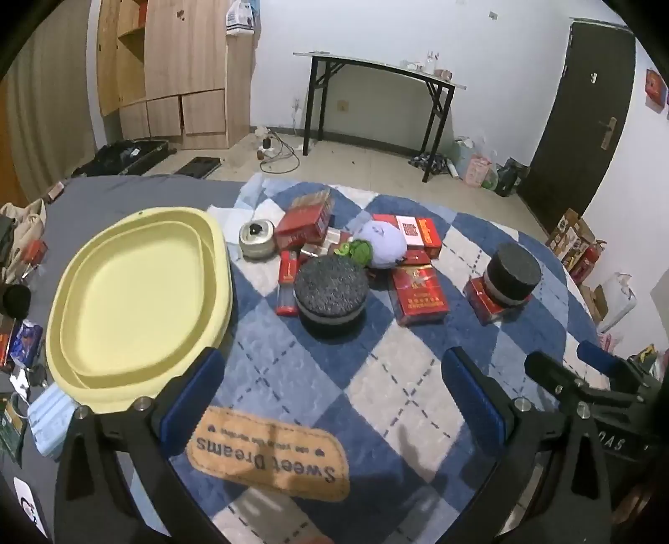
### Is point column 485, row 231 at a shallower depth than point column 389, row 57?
Yes.

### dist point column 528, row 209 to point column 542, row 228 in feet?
0.9

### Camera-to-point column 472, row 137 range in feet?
5.9

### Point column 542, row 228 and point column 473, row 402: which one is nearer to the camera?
point column 473, row 402

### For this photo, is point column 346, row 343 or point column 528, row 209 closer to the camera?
point column 346, row 343

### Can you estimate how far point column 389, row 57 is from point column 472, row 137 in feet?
3.2

